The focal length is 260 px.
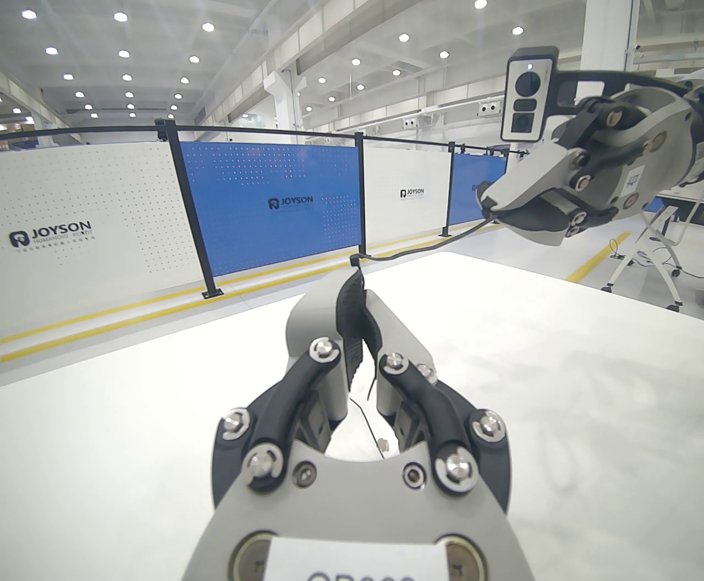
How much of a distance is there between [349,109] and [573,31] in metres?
3.99

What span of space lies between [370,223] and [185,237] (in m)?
1.67

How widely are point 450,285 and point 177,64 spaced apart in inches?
250.12

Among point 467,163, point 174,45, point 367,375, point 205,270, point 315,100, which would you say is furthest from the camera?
point 315,100

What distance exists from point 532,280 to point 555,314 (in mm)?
145

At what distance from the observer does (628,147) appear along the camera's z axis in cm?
12.2

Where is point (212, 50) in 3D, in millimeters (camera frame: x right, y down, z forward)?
(-2437, -4036, 4131)

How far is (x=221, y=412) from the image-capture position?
0.881ft

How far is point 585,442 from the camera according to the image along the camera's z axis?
0.731 feet

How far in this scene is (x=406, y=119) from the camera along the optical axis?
5.32 meters

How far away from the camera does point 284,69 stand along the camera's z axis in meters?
4.58

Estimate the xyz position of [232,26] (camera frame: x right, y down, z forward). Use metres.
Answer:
(-1.906, -4.049, 3.739)

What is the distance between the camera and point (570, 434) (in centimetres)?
23.1

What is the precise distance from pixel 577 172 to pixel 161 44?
238.19 inches

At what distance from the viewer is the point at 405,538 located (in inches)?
1.94

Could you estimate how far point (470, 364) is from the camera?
0.33m

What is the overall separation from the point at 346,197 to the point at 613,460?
94.15 inches

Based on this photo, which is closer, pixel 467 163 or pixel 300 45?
pixel 467 163

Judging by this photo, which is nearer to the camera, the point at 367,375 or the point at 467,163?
the point at 367,375

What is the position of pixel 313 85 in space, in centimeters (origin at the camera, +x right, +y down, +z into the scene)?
(-86.9, -414.1, 516.0)

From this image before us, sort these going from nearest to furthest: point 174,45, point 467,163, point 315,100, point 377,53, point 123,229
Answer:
1. point 123,229
2. point 467,163
3. point 174,45
4. point 377,53
5. point 315,100

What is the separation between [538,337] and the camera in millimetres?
371

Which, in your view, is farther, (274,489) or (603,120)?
(603,120)
